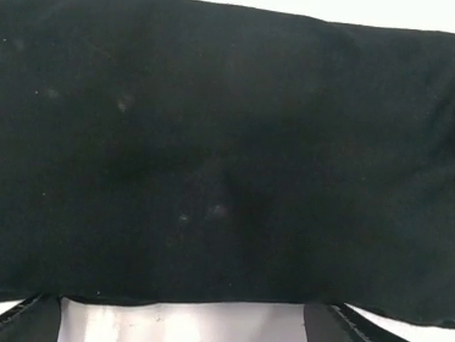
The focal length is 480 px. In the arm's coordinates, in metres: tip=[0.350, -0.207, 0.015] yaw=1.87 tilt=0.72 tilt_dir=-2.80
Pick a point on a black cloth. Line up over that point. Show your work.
Black cloth: pixel (93, 144)
Where the gripper would land: (184, 297)
Gap right in the image ≈ -0.023 m
Gap up in the image ≈ 0.046 m
Image right, in the arm's axes = (cos(yaw), sin(yaw)) = (cos(1.87), sin(1.87)) = (-0.295, 0.956)
Image up, in the arm's axes = (-sin(yaw), cos(yaw)) = (-0.956, -0.295)
Move = gap right × image right + gap up × image up = -0.023 × (-0.295, 0.956) + 0.046 × (-0.956, -0.295) = (-0.037, -0.036) m
Target = tip + move = (0.350, -0.207) + (-0.037, -0.036) = (0.313, -0.243) m
Length of the move = √((-0.037)² + (-0.036)²) = 0.052 m
Lined up before the move (within 0.02 m)? 0.052 ≥ 0.02, so no
